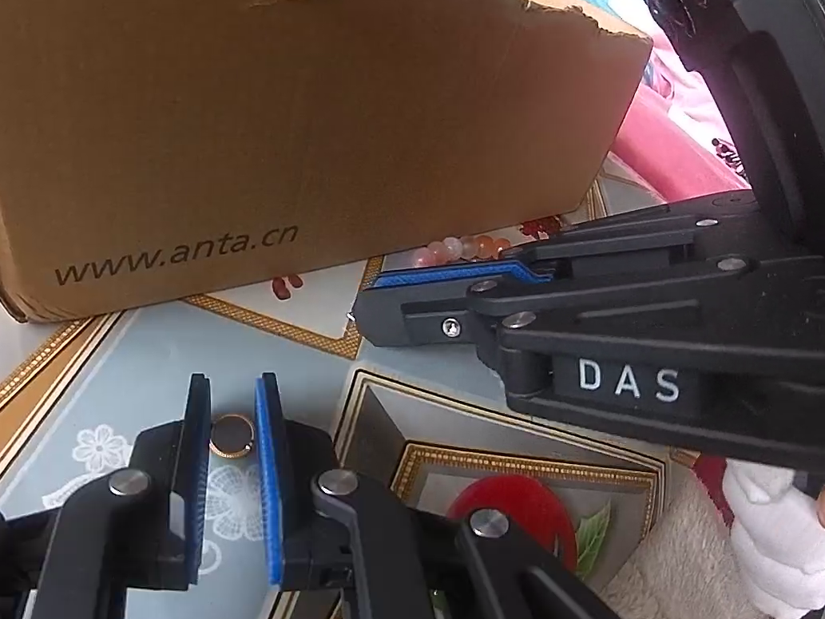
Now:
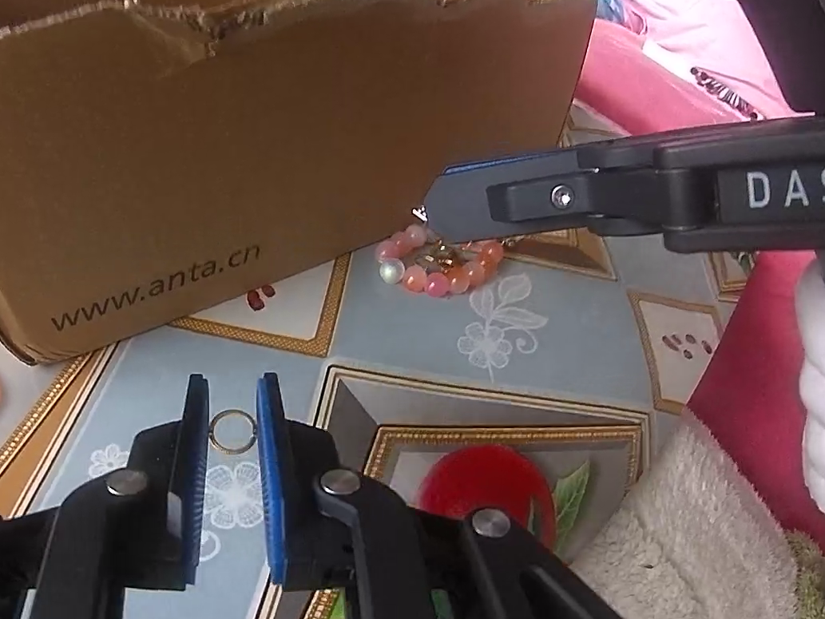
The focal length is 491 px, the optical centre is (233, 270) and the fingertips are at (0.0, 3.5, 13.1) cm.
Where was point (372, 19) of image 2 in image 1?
[460, 5]
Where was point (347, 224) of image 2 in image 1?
[387, 224]
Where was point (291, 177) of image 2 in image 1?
[349, 156]
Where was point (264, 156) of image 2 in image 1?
[328, 125]
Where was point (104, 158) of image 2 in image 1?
[165, 86]
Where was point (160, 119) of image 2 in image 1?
[233, 54]
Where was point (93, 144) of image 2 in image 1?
[157, 66]
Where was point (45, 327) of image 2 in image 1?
[46, 279]
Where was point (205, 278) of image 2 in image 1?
[234, 253]
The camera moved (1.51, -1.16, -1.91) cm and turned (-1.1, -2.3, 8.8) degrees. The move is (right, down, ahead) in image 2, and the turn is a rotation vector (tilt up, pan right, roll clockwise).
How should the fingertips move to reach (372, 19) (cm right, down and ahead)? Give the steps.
Match in image 1: (460, 5)
Lens distortion: too large to triangulate
Depth by eye ~ 12.9 cm
Right of the camera ~ 4.2 cm
Down from the camera ~ -7.5 cm
From the fingertips = (right, down, depth) - fingertips = (4.2, -7.5, 12.9) - (0.0, 3.5, 13.1) = (4.2, -11.0, -0.2) cm
Is that point where the fingertips would close? no
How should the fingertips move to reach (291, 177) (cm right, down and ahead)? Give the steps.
Match in image 1: (349, 156)
Lens distortion: small
Without the rotation = (349, 156) rotated by (1.1, 2.3, -8.8) degrees = (351, 127)
Shift in x = 351 - 291 = 60 px
Pixels from centre = 351 - 233 = 118 px
Depth = (focal length * move right - pixels from centre * move ahead) / shift = (491 * 1.51 - 118 * (-1.91)) / 60 = (741.41 - (-225.38)) / 60 = 966.79 / 60 = 16.1 cm
Right of the camera = (x - centre x) * depth / focal length = (291 - 233) * 16.1 / 491 = 1.9 cm
Down from the camera = (y - centre y) * depth / focal length = (177 - 270) * 16.1 / 491 = -3.0 cm
From the fingertips = (right, down, depth) - fingertips = (1.9, -3.0, 16.1) - (0.0, 3.5, 13.1) = (1.9, -6.5, 3.0) cm
Is that point where the fingertips would close? no
